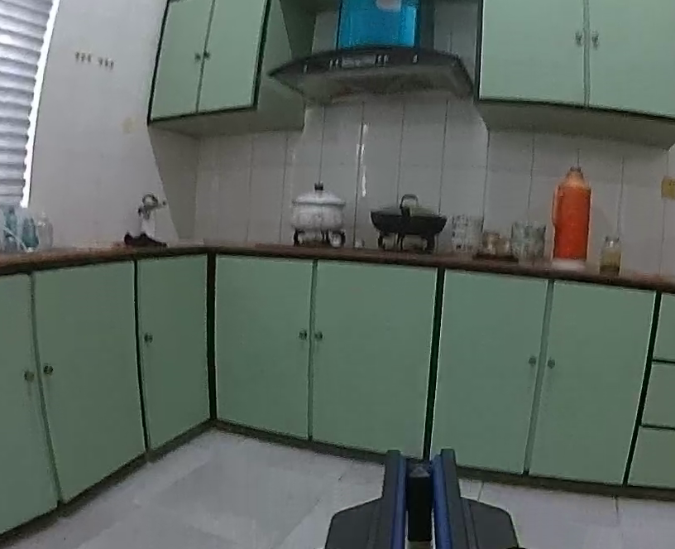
Which one's further back, pixel (323, 424) or pixel (240, 120)?
pixel (240, 120)
Camera distance of pixel (550, 272) (m)? Just the number.
1.52
Please report the distance between the lens and pixel (128, 416). (Unit: m) Just the number.
1.60
